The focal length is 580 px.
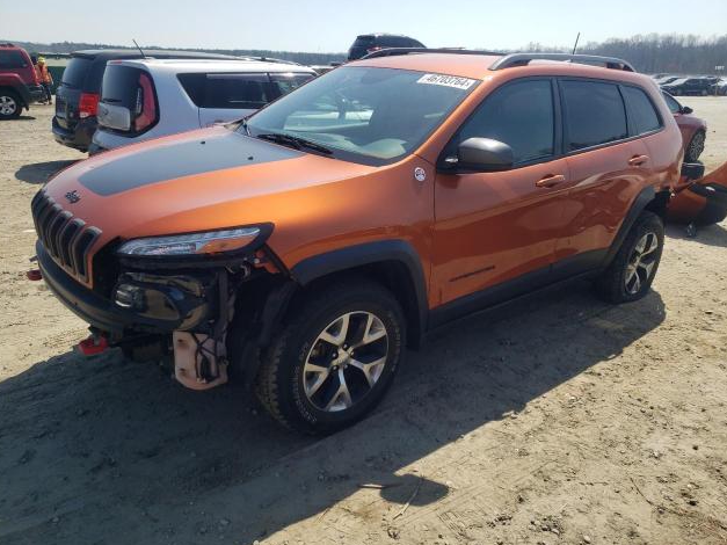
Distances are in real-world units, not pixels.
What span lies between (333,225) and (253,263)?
1.38ft

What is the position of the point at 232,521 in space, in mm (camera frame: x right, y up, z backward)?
(-571, -1085, -2517)

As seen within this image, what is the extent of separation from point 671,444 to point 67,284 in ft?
10.7

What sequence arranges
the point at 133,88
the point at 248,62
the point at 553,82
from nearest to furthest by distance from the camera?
the point at 553,82
the point at 133,88
the point at 248,62

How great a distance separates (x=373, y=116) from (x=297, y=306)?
1.39 meters

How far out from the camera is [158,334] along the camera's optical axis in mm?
2673

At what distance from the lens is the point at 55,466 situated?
9.06 ft

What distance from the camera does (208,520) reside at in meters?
2.52

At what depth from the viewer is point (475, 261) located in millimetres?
3395

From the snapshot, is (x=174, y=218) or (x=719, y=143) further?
(x=719, y=143)

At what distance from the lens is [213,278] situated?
2.45m

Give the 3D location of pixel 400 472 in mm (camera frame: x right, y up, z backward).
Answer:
(183, -985, -2844)

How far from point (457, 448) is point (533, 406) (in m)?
0.68

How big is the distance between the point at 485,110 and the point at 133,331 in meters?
2.24

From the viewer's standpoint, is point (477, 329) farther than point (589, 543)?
Yes

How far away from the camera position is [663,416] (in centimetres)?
342

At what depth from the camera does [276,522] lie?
2525 mm

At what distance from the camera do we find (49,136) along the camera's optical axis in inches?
514

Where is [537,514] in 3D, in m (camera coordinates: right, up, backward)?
(0.80, -1.11, -2.64)

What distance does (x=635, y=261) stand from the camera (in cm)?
485

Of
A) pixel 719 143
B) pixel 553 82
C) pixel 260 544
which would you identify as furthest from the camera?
pixel 719 143

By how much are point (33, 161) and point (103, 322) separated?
906cm

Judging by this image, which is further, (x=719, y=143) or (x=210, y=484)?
(x=719, y=143)
